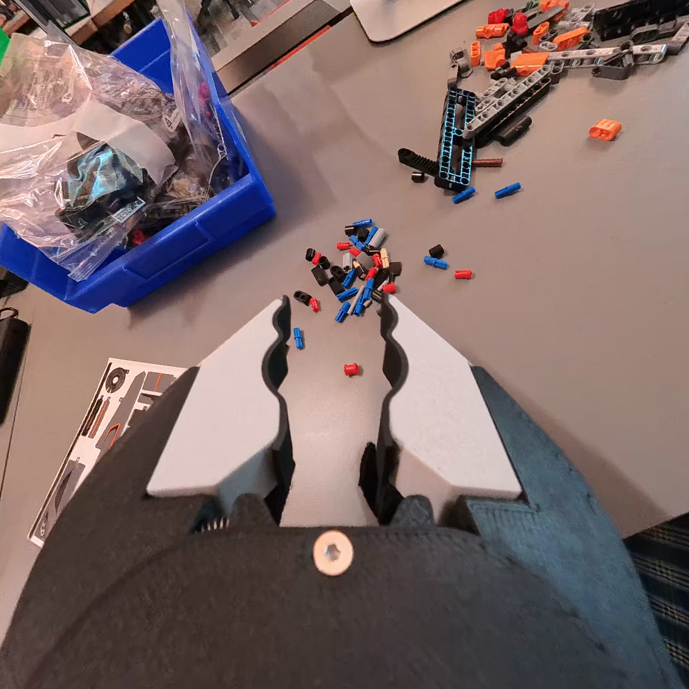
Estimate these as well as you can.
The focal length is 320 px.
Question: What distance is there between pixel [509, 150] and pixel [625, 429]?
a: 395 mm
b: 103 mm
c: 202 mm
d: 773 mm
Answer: c: 202 mm

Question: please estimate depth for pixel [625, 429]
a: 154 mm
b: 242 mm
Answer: a: 154 mm

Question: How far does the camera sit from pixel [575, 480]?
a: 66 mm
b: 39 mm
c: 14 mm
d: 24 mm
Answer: a: 66 mm

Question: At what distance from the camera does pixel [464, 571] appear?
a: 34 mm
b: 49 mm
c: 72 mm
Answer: b: 49 mm

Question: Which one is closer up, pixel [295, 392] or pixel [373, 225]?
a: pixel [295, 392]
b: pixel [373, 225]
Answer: a: pixel [295, 392]

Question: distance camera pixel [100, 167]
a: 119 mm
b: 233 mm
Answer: b: 233 mm

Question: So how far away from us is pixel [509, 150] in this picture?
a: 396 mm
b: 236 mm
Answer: b: 236 mm

